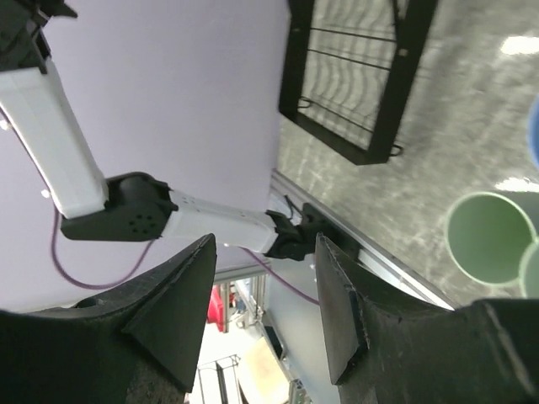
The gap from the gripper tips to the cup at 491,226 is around 25.6 cm.
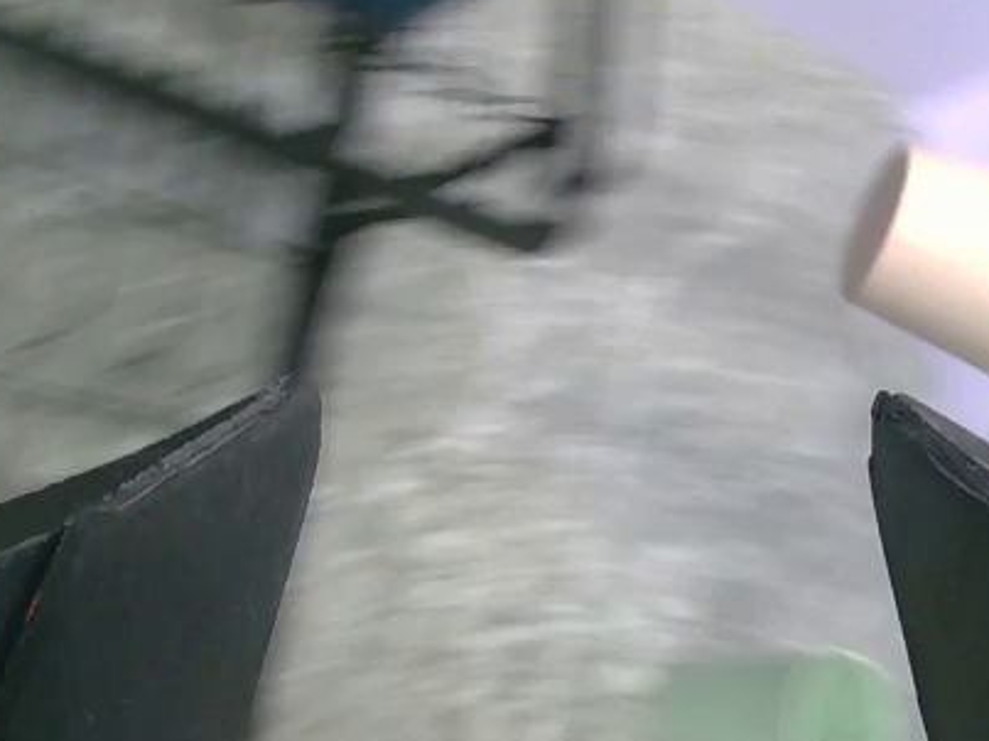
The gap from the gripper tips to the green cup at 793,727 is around 42.8 cm.
